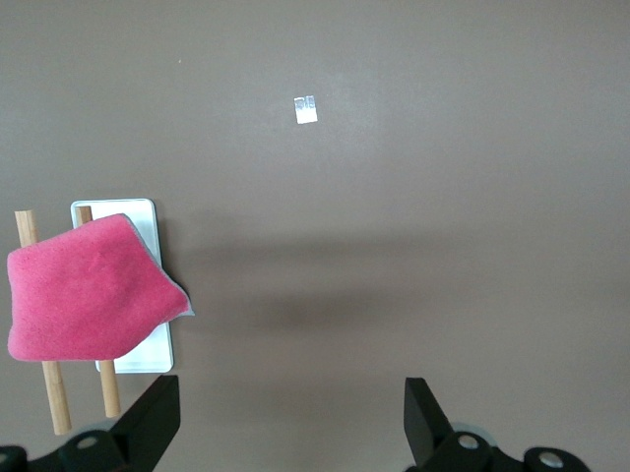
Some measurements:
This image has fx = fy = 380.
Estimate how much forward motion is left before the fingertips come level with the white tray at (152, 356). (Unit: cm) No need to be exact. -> 36
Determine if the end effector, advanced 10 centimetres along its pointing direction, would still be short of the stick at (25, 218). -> yes
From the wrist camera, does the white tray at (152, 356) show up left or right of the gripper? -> left
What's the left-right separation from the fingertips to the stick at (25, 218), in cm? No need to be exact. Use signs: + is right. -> -27
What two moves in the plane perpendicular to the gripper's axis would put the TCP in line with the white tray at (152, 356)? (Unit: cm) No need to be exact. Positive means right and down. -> (-22, 13)
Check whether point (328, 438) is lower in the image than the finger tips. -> yes
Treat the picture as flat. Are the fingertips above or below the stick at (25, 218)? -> below
